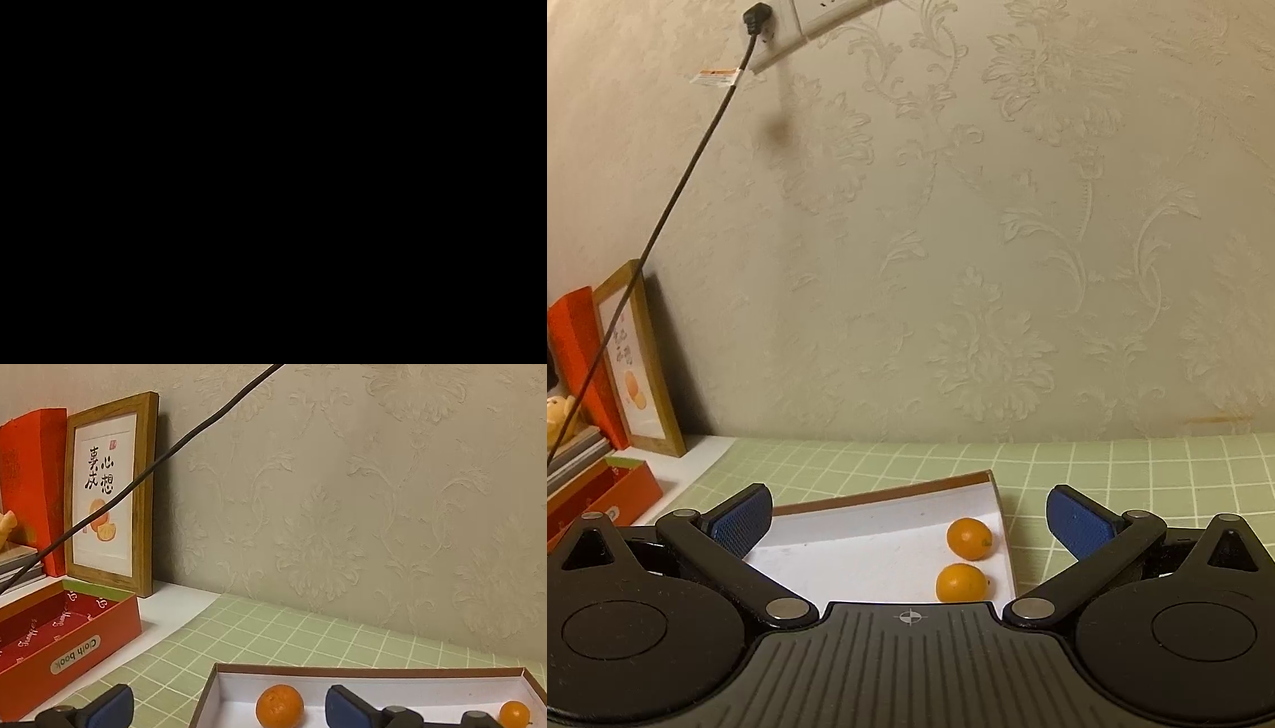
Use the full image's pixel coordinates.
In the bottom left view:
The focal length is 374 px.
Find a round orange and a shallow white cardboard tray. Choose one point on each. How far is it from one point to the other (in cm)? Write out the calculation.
Round orange: at (279, 709), depth ≈ 30.8 cm
Shallow white cardboard tray: at (389, 677), depth ≈ 32.7 cm
Offset across the image ≈ 11.1 cm
Depth offset = 32.7 − 30.8 = 1.9 cm
Distance = √(offset across the image² + depth offset²) = √(11.1² + 1.9²) = 11.3 cm
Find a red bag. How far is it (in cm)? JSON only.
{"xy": [31, 489], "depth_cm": 69.5}
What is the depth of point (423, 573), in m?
0.45
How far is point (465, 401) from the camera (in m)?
0.34
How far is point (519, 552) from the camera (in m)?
0.37
